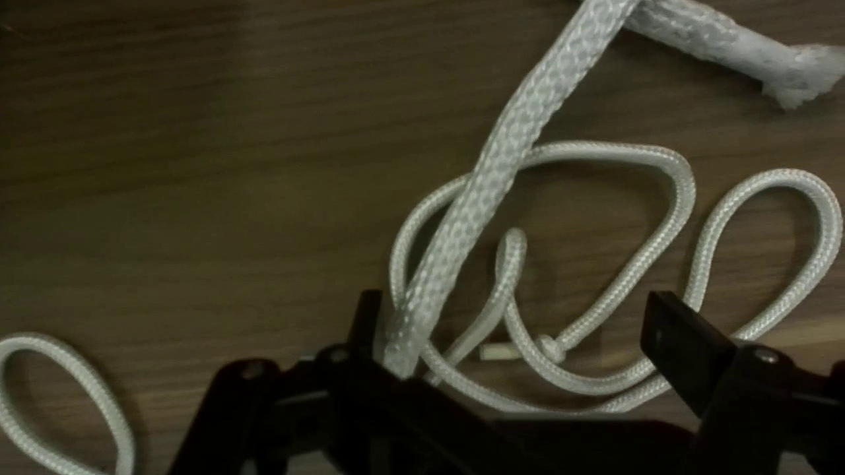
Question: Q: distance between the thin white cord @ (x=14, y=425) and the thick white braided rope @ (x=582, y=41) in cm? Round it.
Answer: approx. 24cm

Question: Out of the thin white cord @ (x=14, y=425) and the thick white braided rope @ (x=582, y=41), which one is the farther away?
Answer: the thin white cord

